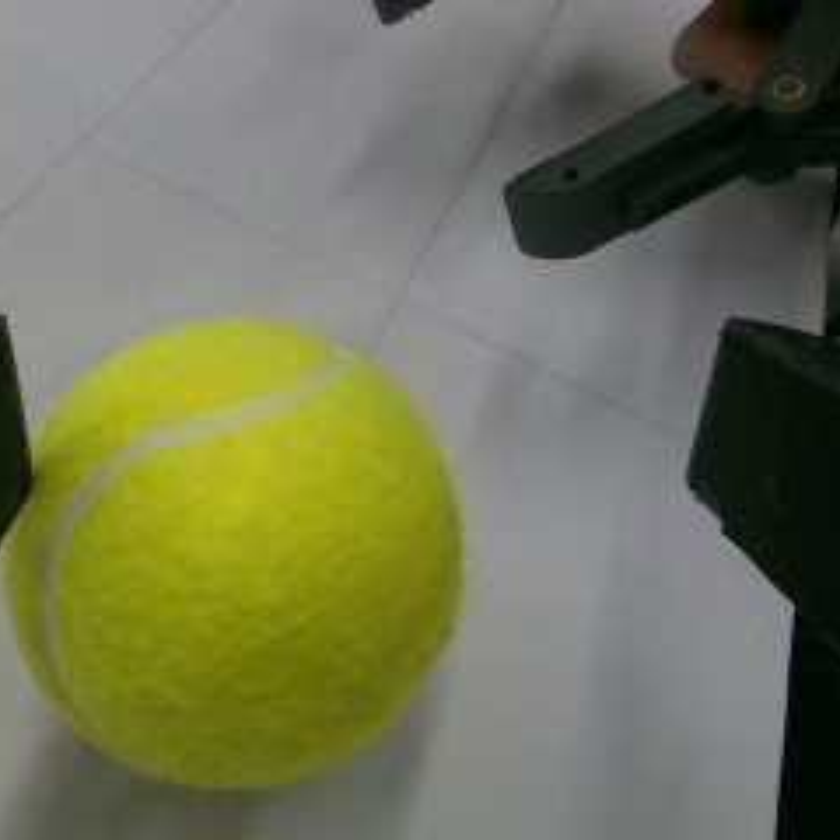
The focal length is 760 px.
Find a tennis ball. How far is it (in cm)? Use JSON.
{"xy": [232, 551], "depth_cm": 8.2}
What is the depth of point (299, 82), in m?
0.23
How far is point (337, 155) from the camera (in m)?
0.21
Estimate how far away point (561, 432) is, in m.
0.18
